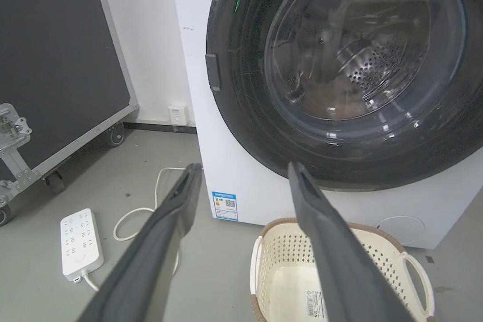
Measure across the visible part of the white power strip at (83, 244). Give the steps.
True size: about 10.7 cm
Edge pixels: (62, 249), (99, 242)
Apparent size = sqrt((99 - 62)^2 + (249 - 242)^2) = 38 px
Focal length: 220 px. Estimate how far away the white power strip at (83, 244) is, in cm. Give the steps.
Distance from the camera = focal length * true size / apparent size = 220 * 10.7 / 38 = 61.9 cm
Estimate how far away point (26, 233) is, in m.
0.69
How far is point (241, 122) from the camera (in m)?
0.43
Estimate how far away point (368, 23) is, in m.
0.34
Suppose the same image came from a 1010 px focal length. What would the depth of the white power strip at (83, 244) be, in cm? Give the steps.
Distance from the camera = focal length * true size / apparent size = 1010 * 10.7 / 38 = 284.4 cm
